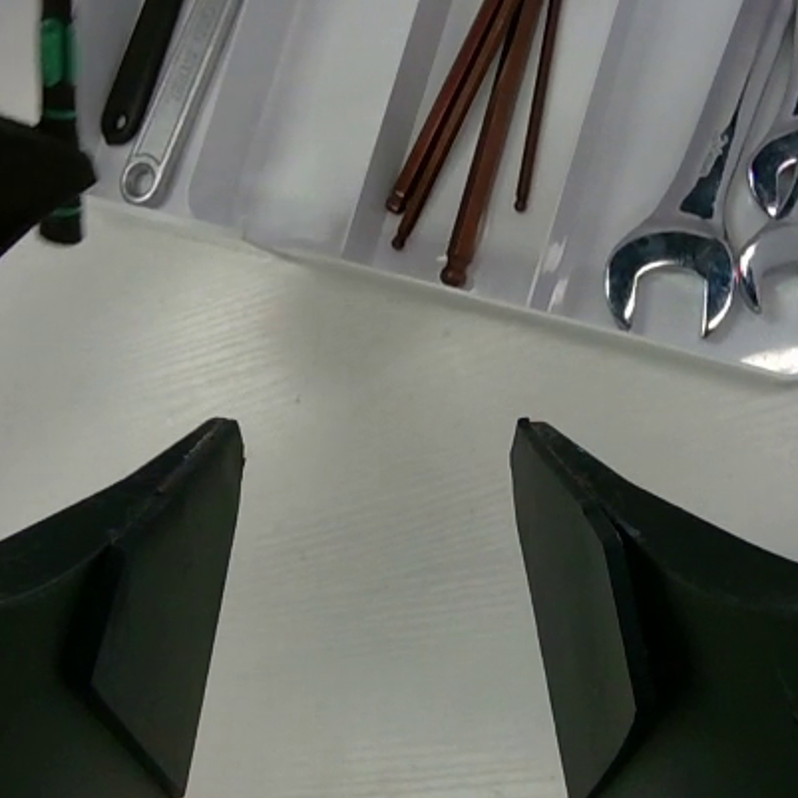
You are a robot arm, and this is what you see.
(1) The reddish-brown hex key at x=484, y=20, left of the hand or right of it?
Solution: right
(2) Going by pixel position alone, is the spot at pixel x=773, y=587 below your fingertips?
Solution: yes
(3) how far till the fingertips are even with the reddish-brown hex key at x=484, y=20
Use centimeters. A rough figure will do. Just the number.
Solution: 23
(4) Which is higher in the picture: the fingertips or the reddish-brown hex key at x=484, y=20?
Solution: the reddish-brown hex key at x=484, y=20
